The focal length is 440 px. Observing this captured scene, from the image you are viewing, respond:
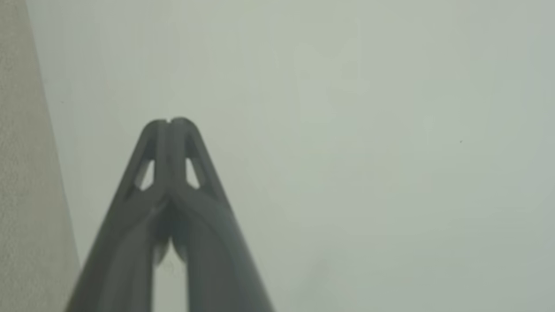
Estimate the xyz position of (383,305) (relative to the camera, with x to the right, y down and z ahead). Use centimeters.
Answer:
(20.3, 29.2, 95.3)

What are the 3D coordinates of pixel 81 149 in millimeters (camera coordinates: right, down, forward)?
(-327, -7, 691)

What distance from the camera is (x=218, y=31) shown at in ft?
1.948

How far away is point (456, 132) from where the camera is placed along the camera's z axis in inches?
28.50

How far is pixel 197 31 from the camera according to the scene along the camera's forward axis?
1.931 feet

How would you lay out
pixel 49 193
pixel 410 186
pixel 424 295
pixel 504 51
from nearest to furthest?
1. pixel 49 193
2. pixel 504 51
3. pixel 410 186
4. pixel 424 295

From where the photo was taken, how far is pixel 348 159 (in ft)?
2.413

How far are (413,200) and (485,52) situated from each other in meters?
0.270

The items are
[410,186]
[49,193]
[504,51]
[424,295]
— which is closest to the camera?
[49,193]

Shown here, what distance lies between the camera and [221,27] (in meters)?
0.591

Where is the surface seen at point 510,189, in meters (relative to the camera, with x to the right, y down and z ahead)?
(0.374, 0.051, 0.802)

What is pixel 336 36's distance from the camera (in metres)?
0.616

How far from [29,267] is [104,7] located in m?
0.367

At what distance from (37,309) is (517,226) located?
795mm

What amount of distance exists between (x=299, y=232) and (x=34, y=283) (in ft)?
1.757

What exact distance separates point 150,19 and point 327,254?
0.533 meters

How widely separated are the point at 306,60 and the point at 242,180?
24.8 cm

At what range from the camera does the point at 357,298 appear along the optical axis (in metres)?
0.931

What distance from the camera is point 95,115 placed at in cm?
65.2

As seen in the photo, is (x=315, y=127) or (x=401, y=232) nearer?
(x=315, y=127)

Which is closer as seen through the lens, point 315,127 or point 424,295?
point 315,127

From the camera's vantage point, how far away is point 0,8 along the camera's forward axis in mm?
254

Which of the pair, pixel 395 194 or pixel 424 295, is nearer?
pixel 395 194
